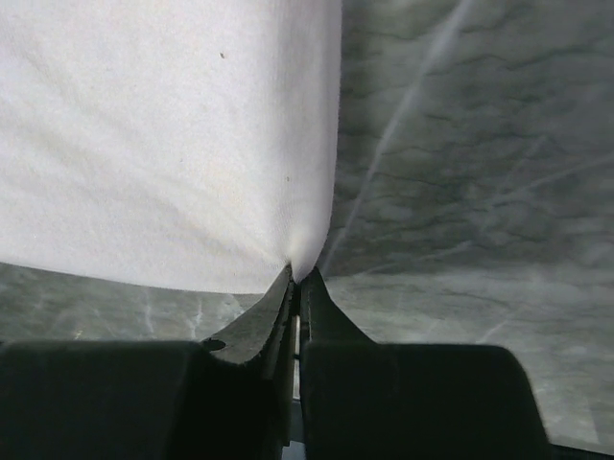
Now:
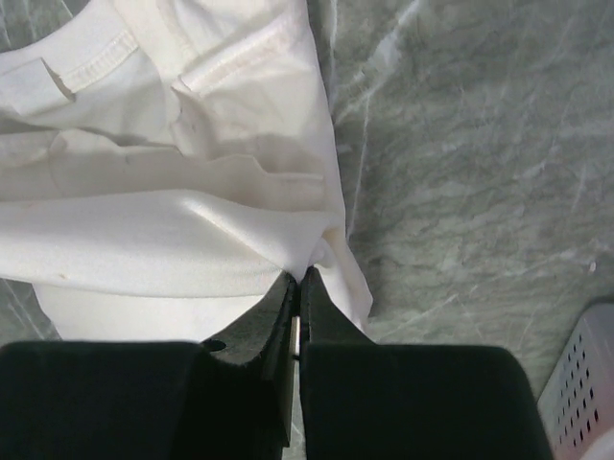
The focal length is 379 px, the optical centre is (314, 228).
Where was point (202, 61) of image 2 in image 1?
out of view
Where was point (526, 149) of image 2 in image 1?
out of view
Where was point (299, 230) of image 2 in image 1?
moved
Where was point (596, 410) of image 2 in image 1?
out of view
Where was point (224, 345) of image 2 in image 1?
on the gripper
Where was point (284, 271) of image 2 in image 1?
moved
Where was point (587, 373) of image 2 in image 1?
out of view
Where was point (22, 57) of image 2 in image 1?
out of view
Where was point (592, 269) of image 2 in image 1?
out of view
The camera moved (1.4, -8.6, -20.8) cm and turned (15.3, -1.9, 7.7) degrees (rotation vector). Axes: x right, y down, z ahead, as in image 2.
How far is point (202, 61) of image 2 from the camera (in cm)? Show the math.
In image 1: out of view, so can't triangulate
Depth by eye ≈ 19.1 cm
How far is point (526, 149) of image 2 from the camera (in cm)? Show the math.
In image 1: out of view, so can't triangulate
Depth by eye ≈ 20.3 cm
